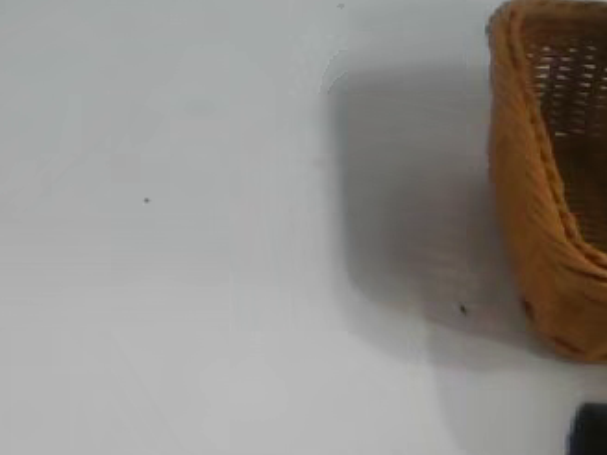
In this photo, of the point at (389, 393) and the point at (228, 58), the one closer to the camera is the point at (389, 393).
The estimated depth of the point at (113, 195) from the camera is 49 cm.
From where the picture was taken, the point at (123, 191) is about 49 cm away.
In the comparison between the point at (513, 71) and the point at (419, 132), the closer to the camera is the point at (513, 71).
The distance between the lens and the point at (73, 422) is 40 cm.
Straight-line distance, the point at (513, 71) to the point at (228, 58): 18 cm.
